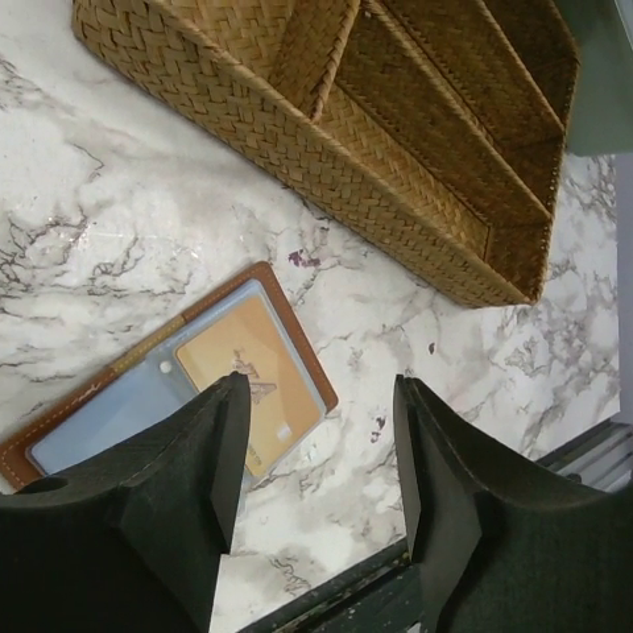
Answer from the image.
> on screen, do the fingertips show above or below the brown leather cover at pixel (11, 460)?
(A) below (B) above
B
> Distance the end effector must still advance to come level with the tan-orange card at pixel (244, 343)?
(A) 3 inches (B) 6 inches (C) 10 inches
A
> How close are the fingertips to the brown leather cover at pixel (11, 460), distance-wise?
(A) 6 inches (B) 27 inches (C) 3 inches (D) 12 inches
A
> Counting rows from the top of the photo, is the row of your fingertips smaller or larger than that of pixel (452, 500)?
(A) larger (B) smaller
B
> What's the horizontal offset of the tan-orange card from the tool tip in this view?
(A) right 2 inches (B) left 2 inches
B
